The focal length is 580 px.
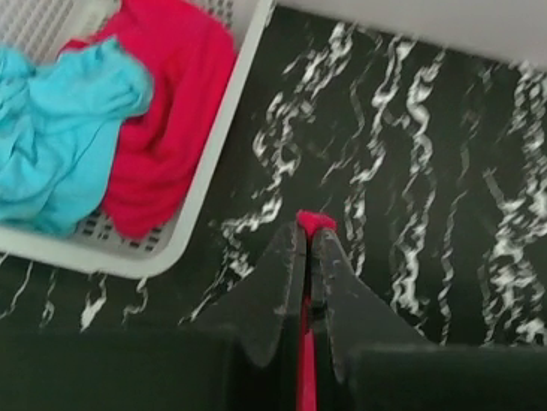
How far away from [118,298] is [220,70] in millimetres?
236

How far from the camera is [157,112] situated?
56.2 cm

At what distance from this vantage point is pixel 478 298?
22.47 inches

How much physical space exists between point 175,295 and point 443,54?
0.411 meters

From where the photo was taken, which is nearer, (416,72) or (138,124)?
(138,124)

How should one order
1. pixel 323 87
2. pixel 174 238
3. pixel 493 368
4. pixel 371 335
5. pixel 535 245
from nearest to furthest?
pixel 493 368 < pixel 371 335 < pixel 174 238 < pixel 535 245 < pixel 323 87

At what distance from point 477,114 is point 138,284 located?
0.410 m

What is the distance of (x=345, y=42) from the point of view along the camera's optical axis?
2.219ft

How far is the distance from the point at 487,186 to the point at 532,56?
0.581 ft

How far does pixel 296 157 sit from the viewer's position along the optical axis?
2.033 ft

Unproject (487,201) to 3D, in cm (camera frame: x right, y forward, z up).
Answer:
(23.0, 60.9, 0.5)

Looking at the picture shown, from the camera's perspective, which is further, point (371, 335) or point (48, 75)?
point (48, 75)

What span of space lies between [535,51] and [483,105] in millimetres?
91

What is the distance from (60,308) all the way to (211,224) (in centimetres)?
15.7

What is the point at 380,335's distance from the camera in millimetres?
81

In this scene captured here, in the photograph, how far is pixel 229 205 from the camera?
59.7 centimetres

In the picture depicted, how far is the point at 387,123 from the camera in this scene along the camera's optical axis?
0.639 m

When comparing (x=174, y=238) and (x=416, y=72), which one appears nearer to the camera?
(x=174, y=238)

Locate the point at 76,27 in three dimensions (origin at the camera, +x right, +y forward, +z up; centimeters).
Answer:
(-22.1, 66.2, 20.1)

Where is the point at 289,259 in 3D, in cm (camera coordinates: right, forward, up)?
(0.3, 11.8, -1.1)

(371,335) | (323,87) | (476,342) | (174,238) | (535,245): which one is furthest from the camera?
(323,87)

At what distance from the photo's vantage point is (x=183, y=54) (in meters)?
0.573

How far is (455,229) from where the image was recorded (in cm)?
59.6
